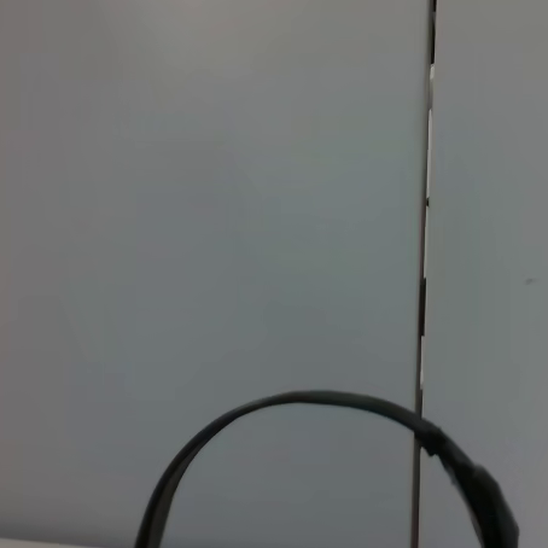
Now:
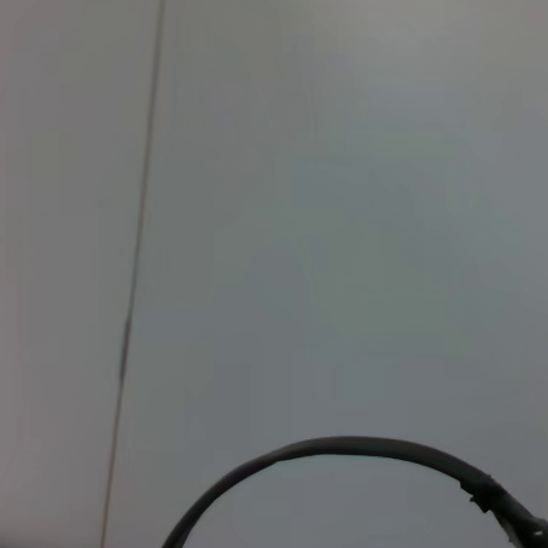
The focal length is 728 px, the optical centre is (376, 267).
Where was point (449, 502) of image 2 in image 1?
[264, 393]
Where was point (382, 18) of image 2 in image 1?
[183, 2]
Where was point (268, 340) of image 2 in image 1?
[93, 282]
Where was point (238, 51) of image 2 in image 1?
[44, 23]
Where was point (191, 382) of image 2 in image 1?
[15, 326]
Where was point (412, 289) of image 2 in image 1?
[224, 228]
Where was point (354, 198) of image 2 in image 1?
[167, 155]
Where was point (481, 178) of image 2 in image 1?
[276, 137]
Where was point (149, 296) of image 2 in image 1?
out of view
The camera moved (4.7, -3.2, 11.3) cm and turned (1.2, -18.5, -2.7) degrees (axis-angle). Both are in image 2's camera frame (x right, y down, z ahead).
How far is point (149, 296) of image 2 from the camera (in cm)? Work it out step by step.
In image 1: out of view, so can't triangulate
Estimated depth ≈ 56.2 cm
